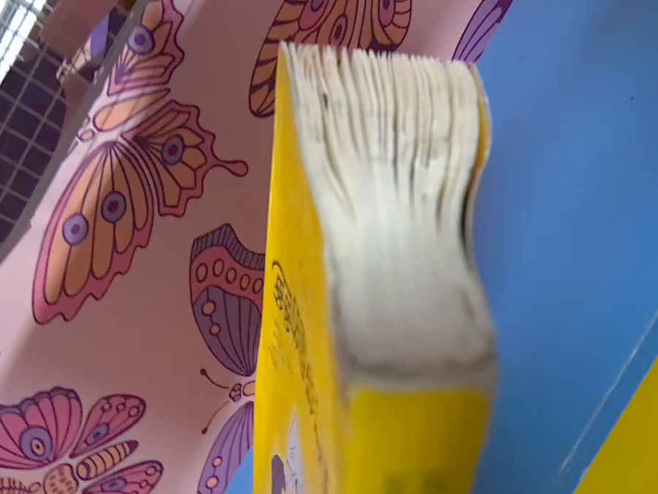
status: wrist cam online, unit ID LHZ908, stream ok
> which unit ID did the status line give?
The unit ID is LHZ908.
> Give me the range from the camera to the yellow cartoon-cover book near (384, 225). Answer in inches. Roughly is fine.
2
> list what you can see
thick book, butterfly-patterned material, blue surface, wire grid
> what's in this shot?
A thick yellow-covered book seen end-on with its page edges showing, in front of a pink butterfly-print surface and a blue surface.
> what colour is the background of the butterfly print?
It's pink.
